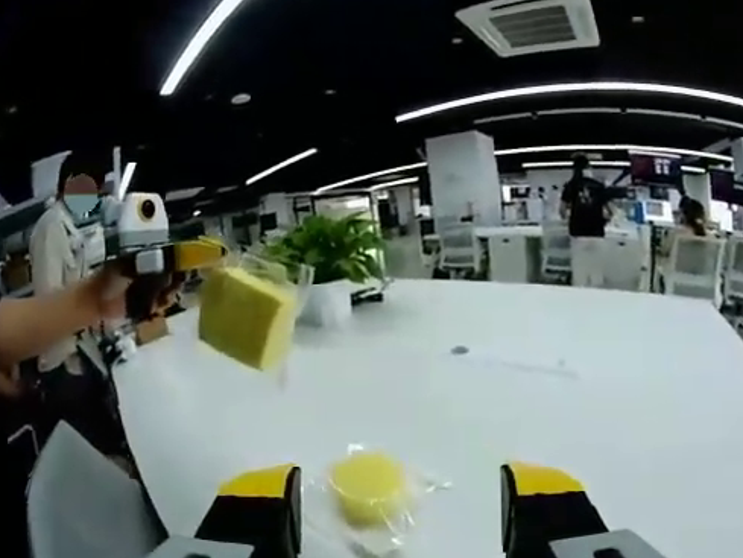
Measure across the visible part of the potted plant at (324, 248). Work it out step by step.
Real span ≈ 25.8 cm
Edges: (308, 217), (350, 297)
Span in the image = √((350 - 308)² + (297 - 217)²) = 90 px
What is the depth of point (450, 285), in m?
1.191
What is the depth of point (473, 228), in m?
3.253
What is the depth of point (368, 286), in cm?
112.8
